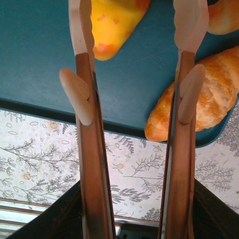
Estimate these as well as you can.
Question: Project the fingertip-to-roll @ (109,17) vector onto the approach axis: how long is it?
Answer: 115 mm

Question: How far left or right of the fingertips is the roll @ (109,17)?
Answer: 22 mm left

